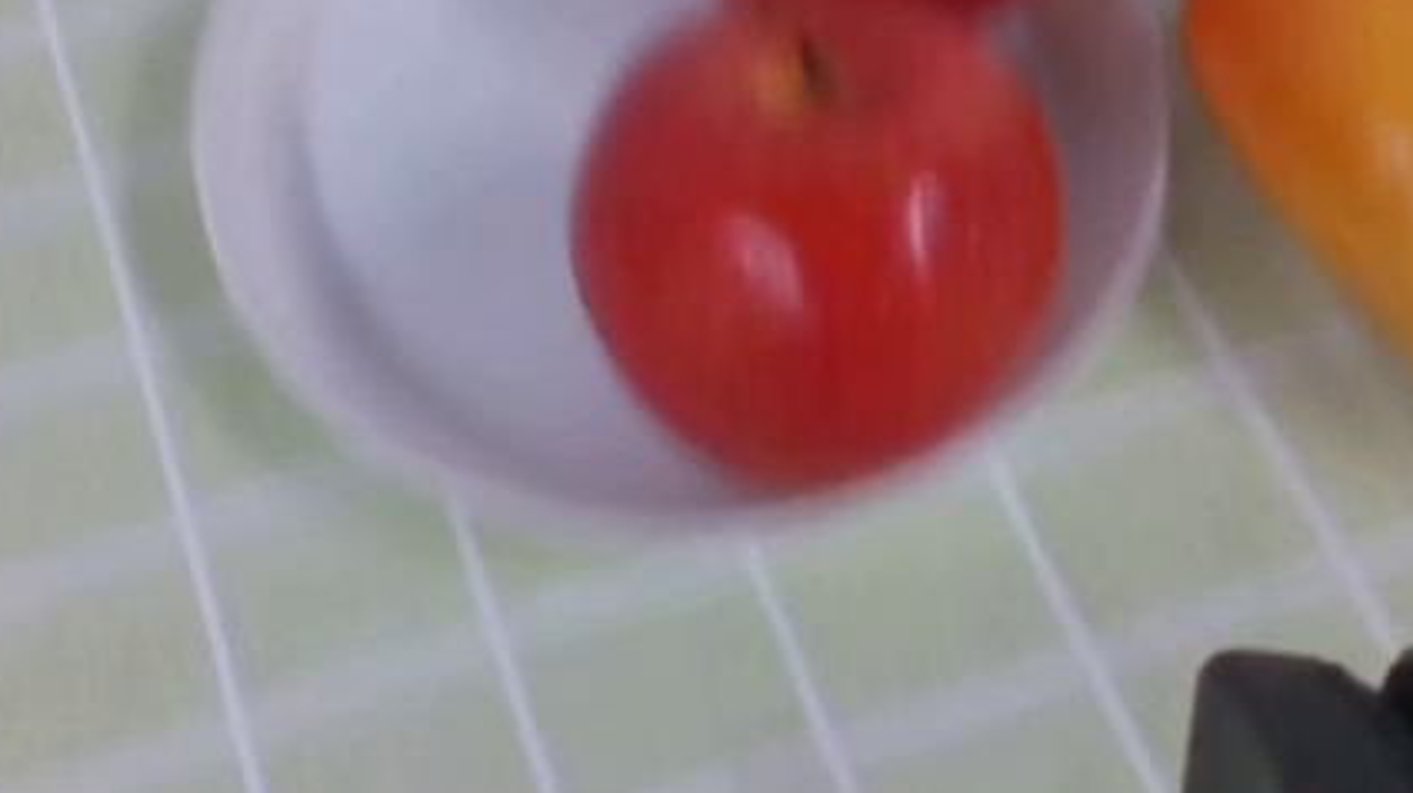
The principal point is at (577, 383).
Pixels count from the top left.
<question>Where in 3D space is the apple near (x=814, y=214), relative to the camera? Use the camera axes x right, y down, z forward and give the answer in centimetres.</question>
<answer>(3.7, -2.6, 30.9)</answer>
